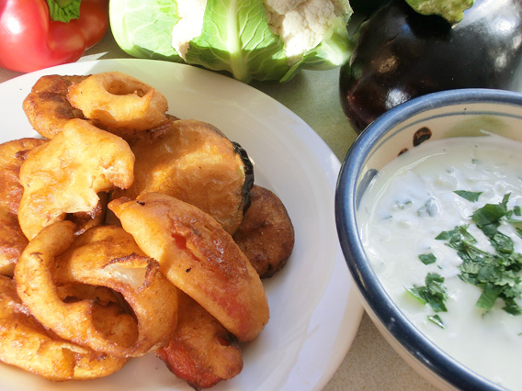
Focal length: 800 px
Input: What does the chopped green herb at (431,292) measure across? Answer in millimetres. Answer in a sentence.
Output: To grasp the chopped green herb at (431,292), the gripper must open about 14 millimetres.
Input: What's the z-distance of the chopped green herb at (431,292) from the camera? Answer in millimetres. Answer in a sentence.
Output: The chopped green herb at (431,292) lies at roughly 372 millimetres from the camera.
